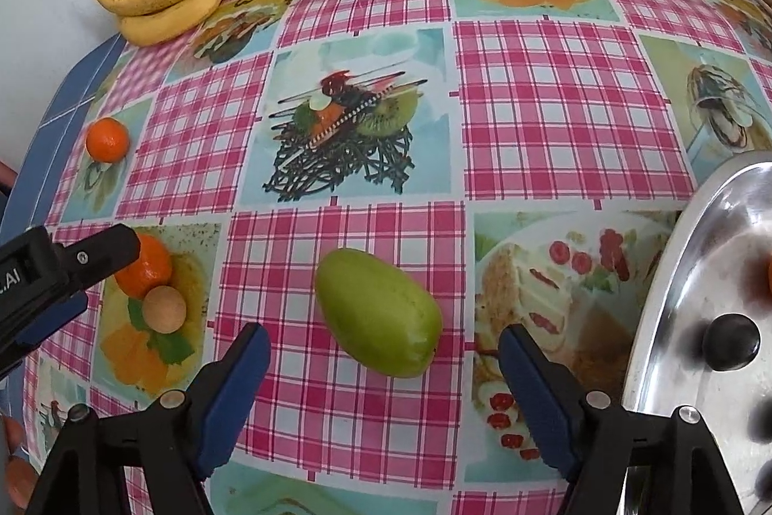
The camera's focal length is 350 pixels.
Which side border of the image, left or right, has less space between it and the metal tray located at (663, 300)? right
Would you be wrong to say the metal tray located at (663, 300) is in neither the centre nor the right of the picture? yes
